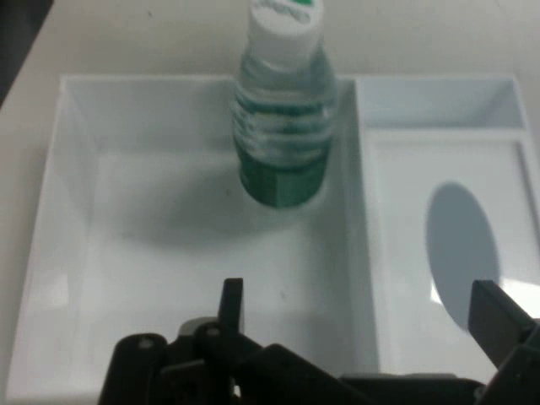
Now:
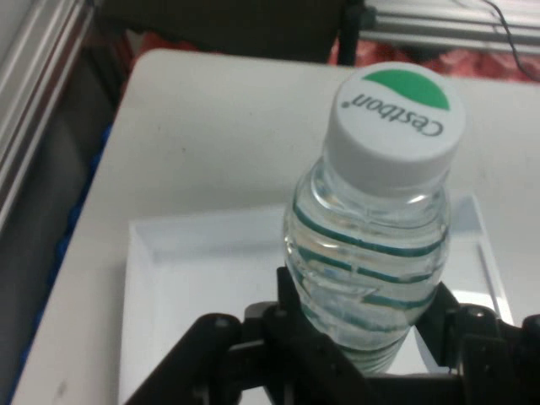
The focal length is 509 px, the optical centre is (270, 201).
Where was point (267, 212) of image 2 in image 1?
hidden
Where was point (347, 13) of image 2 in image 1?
out of view
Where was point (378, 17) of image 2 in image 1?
out of view
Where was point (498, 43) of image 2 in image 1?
out of view
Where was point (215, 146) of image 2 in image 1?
[188, 18]
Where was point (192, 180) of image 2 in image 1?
[155, 55]
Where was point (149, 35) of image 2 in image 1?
out of view
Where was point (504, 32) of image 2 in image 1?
out of view
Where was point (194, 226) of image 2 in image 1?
[147, 97]
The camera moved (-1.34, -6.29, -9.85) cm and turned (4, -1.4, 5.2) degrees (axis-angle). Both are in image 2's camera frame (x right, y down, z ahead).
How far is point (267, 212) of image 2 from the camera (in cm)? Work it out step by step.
In image 1: hidden, so can't triangulate
Depth ≈ 45.9 cm
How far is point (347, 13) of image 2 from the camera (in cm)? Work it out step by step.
In image 1: out of view, so can't triangulate
Depth ≈ 60.6 cm
